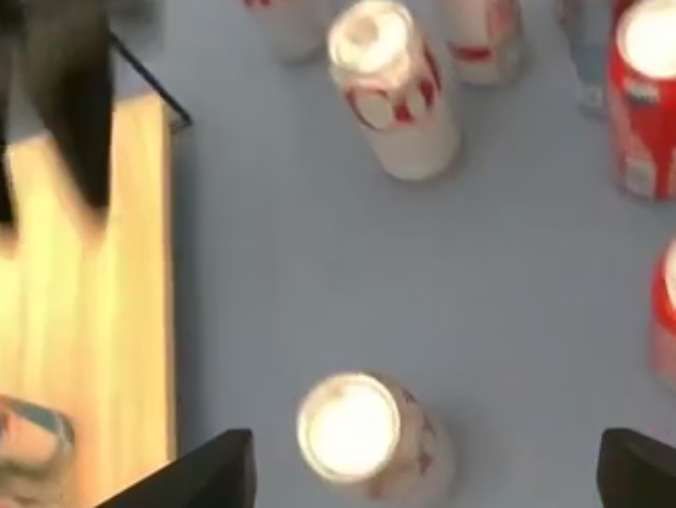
[INFO] the loose can at (359, 438) sideways correction: left by 1.3 centimetres
[INFO] forward distance from the fingertips along the tool axis to the loose can at (359, 438): 18.7 centimetres
